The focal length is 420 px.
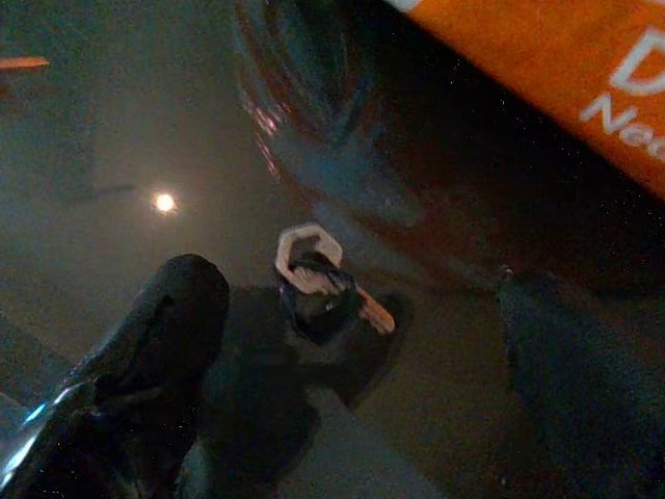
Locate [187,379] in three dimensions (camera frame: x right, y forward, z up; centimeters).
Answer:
(-2.6, 7.6, -2.5)

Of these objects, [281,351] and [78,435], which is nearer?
[78,435]

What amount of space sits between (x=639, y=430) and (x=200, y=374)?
7.3cm

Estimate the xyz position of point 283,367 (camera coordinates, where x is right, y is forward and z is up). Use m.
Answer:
(-0.016, 0.137, -0.040)

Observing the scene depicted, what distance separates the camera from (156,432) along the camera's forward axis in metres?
0.07

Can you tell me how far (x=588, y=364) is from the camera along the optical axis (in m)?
0.07

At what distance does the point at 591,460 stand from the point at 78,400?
0.08 meters

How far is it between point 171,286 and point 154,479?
0.106 feet

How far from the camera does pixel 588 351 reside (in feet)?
0.23

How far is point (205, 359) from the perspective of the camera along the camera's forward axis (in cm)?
8.4

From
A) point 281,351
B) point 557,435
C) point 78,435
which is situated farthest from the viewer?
point 281,351

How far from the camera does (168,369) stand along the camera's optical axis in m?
0.07

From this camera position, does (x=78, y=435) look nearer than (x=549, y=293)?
Yes

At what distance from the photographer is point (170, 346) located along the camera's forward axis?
74mm

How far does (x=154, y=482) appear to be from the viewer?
6.5 cm

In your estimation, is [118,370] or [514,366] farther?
[514,366]

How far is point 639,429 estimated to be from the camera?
0.06 m

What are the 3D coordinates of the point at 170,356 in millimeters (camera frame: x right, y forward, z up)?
(-28, 74, -20)

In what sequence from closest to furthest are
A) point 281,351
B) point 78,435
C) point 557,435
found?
1. point 78,435
2. point 557,435
3. point 281,351

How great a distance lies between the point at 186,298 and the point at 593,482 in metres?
0.08

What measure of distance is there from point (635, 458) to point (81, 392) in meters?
0.08

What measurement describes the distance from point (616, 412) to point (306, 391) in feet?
0.30

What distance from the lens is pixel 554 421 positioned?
0.08 metres
